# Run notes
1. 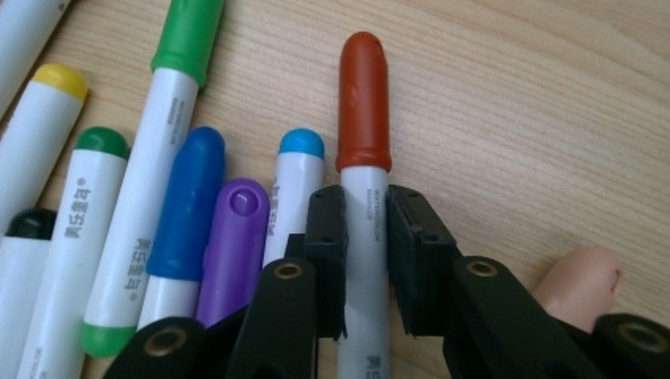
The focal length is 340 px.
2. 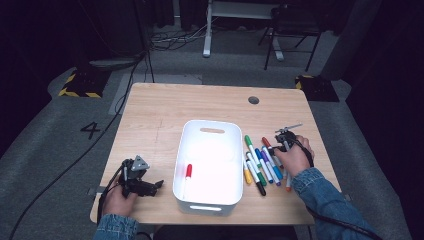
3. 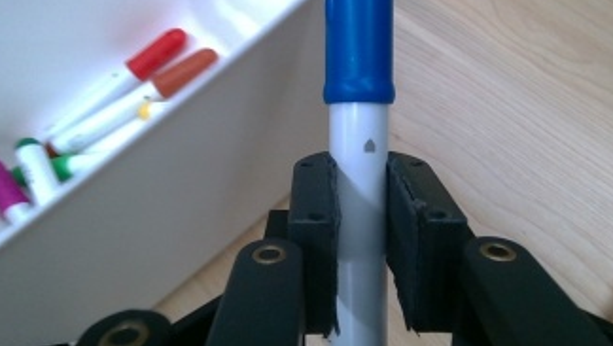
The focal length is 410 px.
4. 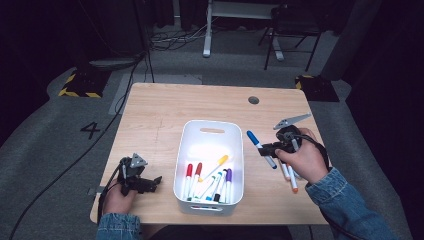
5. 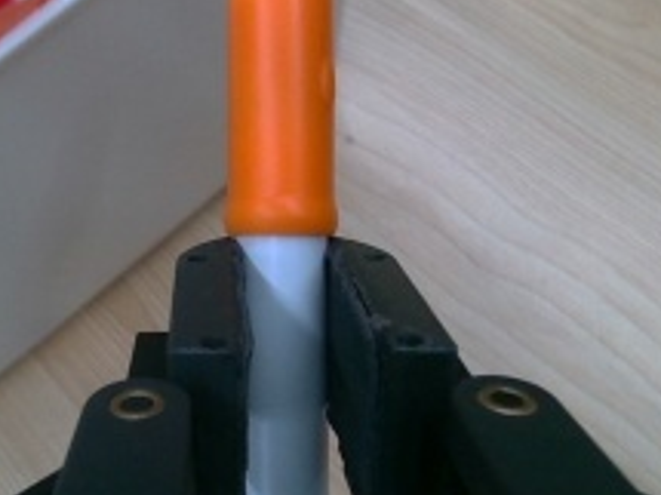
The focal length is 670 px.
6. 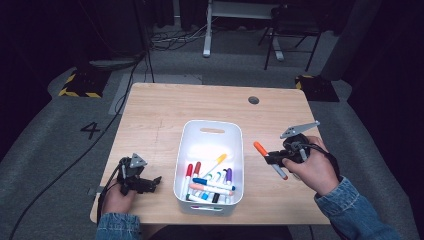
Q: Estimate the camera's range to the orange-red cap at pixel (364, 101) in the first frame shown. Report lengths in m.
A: 0.088 m
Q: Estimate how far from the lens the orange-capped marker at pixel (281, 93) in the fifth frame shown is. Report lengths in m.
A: 0.092 m
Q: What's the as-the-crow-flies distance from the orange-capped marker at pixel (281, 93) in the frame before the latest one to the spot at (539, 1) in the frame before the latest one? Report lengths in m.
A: 0.243 m
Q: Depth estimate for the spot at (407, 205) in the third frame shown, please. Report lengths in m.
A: 0.079 m
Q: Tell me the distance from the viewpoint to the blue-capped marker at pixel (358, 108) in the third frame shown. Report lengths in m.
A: 0.091 m
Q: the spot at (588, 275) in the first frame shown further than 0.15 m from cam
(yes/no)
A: No
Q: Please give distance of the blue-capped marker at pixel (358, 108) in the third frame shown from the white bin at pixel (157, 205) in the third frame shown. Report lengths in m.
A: 0.099 m
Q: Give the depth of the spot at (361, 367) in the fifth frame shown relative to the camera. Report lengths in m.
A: 0.079 m
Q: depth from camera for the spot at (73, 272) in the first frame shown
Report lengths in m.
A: 0.101 m
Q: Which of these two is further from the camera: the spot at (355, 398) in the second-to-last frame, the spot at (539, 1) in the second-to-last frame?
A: The spot at (539, 1) in the second-to-last frame
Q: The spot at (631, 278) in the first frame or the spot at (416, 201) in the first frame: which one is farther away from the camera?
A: The spot at (631, 278) in the first frame
